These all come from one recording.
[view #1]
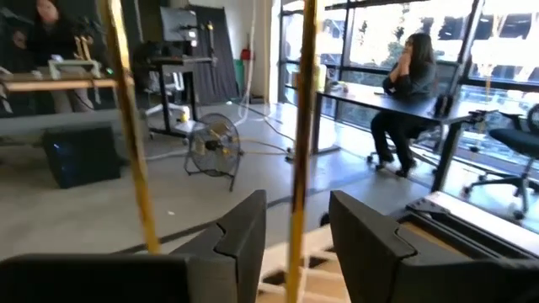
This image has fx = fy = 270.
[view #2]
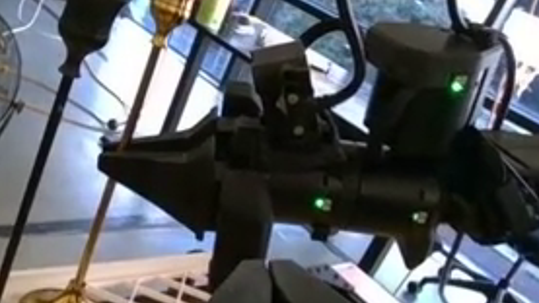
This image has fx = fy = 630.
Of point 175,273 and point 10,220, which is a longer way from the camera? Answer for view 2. point 10,220
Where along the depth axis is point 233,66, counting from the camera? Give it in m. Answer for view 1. 4.86
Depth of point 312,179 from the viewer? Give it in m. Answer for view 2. 0.38
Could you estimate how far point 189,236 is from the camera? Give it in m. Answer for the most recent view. 2.67
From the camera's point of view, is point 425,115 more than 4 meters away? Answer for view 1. nope
